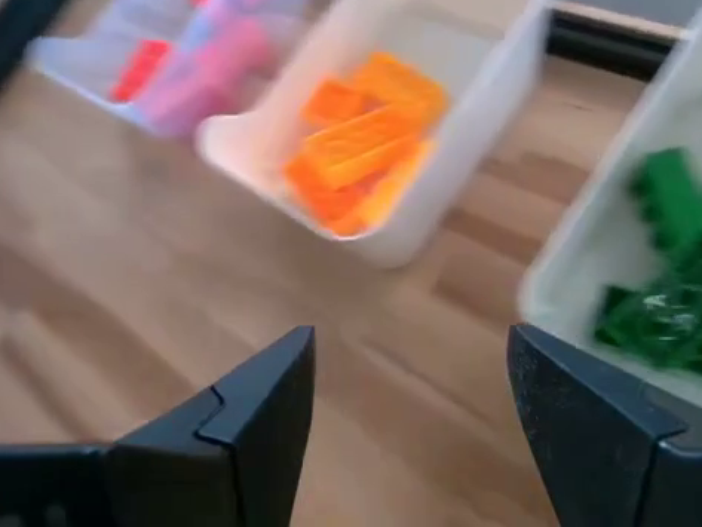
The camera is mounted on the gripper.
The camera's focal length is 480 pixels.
Question: In an unaltered print of this photo, which half, right or left, should you tell a friend to check for the green block near (664, 186)?
Answer: right

Question: To move the green block near (664, 186) farther from the frame's centre, would a left or right pan of the camera help?
Answer: left

